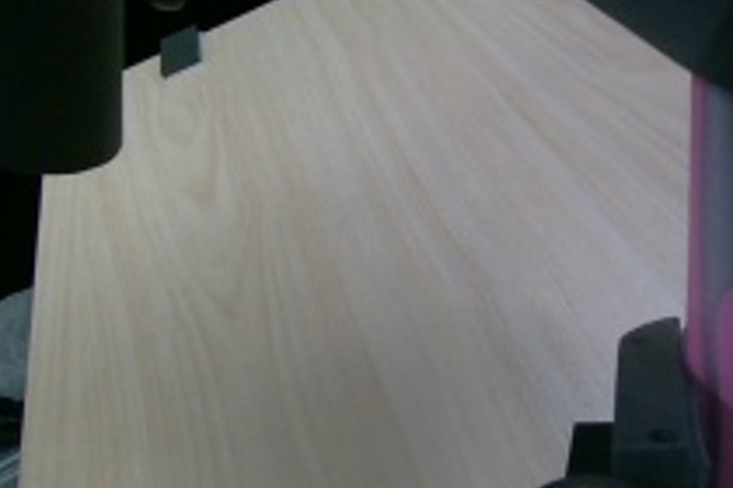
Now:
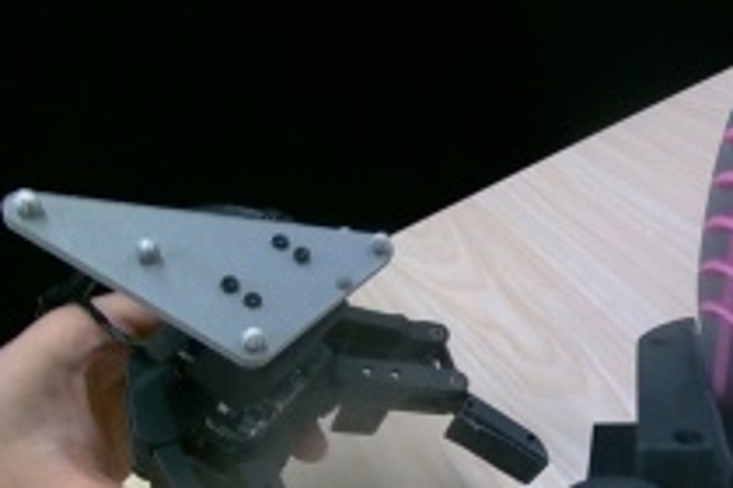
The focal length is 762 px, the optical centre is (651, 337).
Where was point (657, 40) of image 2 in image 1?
out of view
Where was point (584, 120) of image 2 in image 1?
out of view
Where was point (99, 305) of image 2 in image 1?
out of view
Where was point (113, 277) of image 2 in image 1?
out of view
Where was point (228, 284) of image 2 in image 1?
out of view
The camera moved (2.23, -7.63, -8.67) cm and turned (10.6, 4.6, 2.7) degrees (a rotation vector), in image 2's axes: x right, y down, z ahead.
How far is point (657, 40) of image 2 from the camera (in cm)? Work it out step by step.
In image 1: out of view, so can't triangulate
Estimated depth ≈ 120.9 cm
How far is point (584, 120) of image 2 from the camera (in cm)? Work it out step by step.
In image 1: out of view, so can't triangulate
Estimated depth ≈ 117.6 cm
